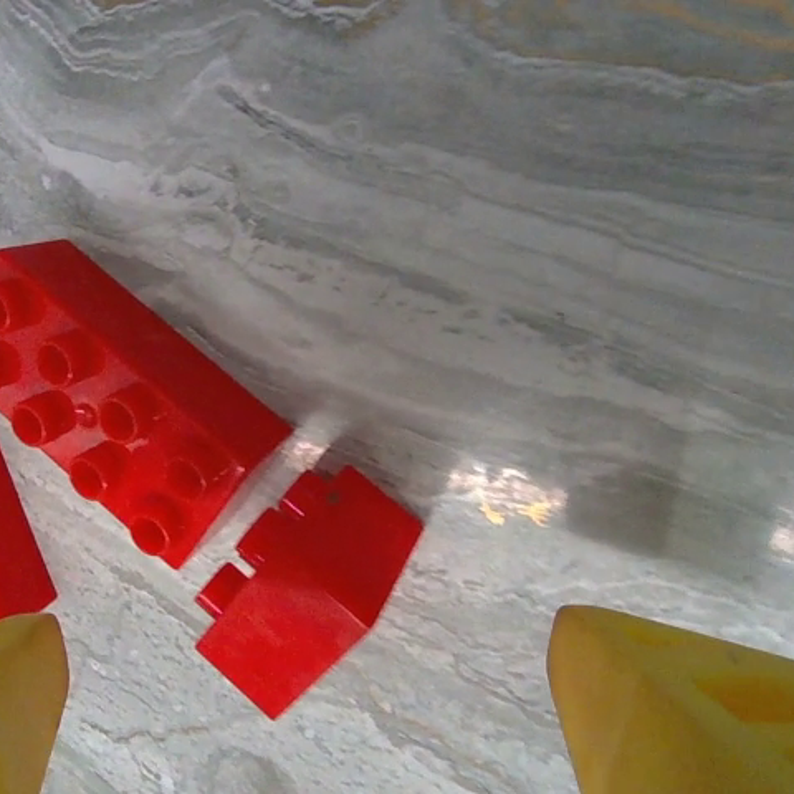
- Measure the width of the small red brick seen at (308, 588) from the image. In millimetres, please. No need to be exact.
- The small red brick seen at (308, 588): about 24 millimetres.
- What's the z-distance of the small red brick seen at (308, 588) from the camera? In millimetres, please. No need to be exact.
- The camera is 99 millimetres from the small red brick seen at (308, 588).
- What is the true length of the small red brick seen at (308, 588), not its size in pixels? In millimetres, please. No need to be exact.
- Somewhere around 42 millimetres.
